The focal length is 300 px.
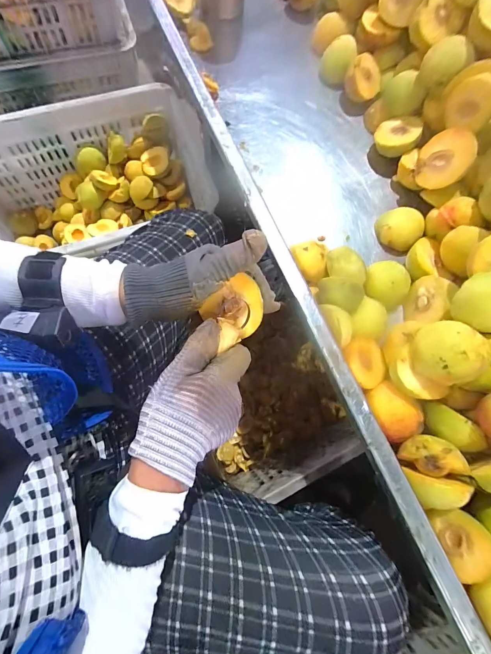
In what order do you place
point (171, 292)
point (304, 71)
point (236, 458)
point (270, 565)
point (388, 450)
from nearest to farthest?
point (171, 292) < point (270, 565) < point (388, 450) < point (304, 71) < point (236, 458)

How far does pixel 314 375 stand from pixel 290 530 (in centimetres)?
41.3

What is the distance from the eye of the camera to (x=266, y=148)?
49.2 centimetres

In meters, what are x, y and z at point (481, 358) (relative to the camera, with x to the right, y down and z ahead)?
(0.226, 0.032, 0.311)

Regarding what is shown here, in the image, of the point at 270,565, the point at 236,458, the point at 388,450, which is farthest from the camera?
the point at 236,458

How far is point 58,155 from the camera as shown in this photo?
696 millimetres

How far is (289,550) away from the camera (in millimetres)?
287

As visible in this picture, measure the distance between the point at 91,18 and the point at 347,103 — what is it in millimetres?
567

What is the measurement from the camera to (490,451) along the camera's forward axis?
33.8 centimetres

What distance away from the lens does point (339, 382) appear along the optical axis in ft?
1.104

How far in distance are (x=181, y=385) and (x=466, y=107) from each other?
0.483m

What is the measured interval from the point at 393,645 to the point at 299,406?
0.436 metres

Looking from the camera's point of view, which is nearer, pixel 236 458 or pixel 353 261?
pixel 353 261

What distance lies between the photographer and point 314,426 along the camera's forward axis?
0.667m

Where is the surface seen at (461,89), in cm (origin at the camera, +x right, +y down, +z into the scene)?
(26.4, -29.2, 40.8)

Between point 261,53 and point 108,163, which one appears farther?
point 108,163

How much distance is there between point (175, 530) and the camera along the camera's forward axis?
0.232 m

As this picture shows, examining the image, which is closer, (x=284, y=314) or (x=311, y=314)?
(x=311, y=314)

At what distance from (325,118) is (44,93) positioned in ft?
2.124

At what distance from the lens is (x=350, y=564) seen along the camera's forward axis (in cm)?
27.9

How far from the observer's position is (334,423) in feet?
2.186

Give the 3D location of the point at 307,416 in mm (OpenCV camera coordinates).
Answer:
(133, 202, 675)

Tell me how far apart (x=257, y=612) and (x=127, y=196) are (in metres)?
0.773
